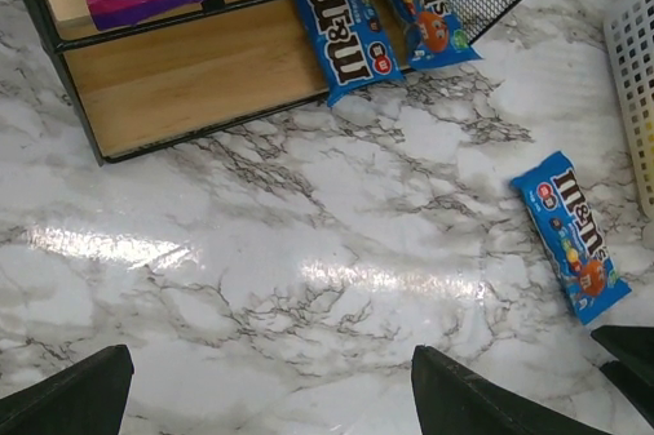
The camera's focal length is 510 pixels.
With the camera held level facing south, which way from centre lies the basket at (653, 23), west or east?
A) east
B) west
B
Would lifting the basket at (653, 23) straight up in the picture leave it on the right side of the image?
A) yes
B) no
A
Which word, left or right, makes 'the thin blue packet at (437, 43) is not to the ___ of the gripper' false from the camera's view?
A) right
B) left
A
